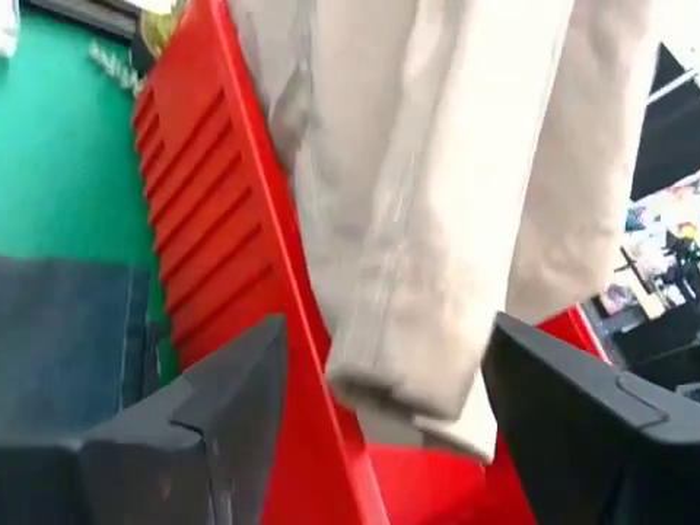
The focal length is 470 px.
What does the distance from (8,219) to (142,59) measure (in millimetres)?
286

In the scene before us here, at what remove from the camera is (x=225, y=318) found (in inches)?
14.36

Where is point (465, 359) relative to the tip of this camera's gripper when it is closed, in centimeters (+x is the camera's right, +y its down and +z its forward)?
(1.8, 0.2, -0.5)

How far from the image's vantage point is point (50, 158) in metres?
0.435

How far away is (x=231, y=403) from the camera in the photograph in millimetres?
67

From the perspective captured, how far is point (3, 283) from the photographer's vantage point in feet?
0.857

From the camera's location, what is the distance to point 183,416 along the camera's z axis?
0.200 ft

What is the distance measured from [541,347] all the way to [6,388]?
0.890ft

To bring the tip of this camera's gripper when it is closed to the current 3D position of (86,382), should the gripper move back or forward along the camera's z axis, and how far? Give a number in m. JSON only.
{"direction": "forward", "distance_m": 0.159}

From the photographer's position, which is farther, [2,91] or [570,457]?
[2,91]

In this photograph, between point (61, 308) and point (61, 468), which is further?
point (61, 308)

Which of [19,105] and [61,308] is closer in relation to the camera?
[61,308]

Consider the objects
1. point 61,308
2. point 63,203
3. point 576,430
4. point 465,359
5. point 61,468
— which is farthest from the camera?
point 63,203

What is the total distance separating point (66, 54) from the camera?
0.508m

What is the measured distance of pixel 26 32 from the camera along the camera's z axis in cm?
48.3

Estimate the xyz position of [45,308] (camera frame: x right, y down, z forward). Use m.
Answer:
(-0.178, 0.027, 0.270)

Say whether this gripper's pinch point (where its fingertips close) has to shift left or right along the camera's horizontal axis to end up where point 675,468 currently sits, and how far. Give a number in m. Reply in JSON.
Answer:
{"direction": "right", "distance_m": 0.029}

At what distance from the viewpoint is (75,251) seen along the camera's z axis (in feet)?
1.343

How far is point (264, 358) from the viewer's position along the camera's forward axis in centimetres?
8.4

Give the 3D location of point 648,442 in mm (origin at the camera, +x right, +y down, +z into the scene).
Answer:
(36, 22, 58)

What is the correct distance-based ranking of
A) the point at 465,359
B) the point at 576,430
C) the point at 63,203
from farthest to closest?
the point at 63,203, the point at 465,359, the point at 576,430

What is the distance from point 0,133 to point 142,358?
10.94 inches

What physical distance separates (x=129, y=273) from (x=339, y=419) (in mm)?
169

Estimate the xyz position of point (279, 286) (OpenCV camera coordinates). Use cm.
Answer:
(-4.3, 1.5, 28.8)

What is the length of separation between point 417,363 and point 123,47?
24.70 inches

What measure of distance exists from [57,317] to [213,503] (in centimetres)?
26.1

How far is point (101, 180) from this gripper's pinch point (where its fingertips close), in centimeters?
45.1
